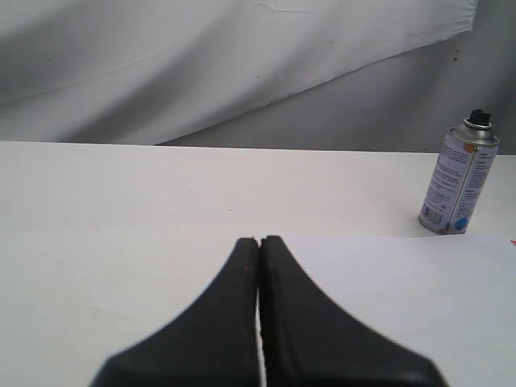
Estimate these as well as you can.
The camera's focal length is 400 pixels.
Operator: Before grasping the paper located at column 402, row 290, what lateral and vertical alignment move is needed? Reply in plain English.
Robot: I'd say 15.4 centimeters right and 19.2 centimeters down.
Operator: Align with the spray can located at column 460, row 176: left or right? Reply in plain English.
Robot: Pretty sure it's right.
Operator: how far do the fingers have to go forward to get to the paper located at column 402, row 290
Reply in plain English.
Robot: 25.5 centimeters in the pointing direction.
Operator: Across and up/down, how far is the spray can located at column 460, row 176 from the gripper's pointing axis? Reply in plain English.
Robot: Move 24.9 centimeters right and 10.2 centimeters down.
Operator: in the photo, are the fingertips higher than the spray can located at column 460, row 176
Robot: No.
